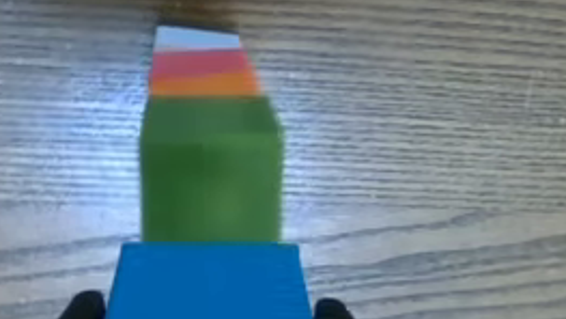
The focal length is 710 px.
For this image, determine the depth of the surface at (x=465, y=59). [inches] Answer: about 9.2 inches
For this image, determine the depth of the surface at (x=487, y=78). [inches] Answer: about 9.4 inches
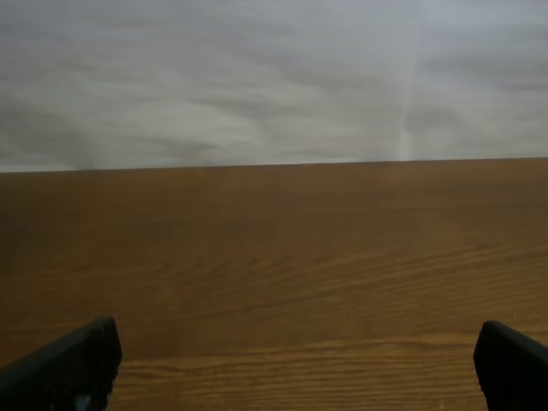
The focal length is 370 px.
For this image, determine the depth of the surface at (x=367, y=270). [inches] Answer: about 15.4 inches
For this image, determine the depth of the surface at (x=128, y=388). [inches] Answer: about 10.9 inches
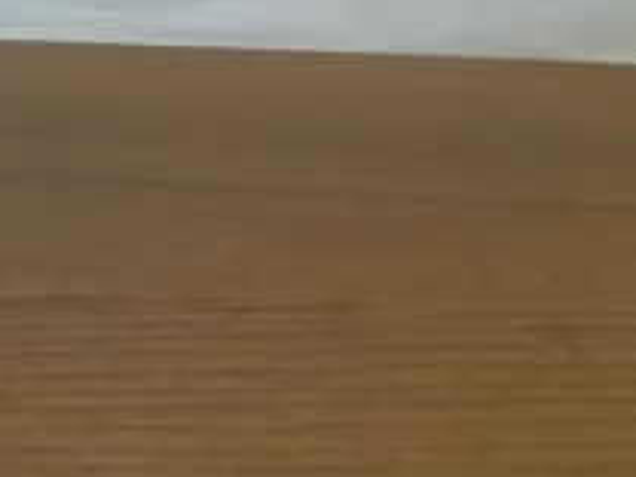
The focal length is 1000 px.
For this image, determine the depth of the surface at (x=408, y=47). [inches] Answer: about 25.0 inches
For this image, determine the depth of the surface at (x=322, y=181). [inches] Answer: about 19.6 inches
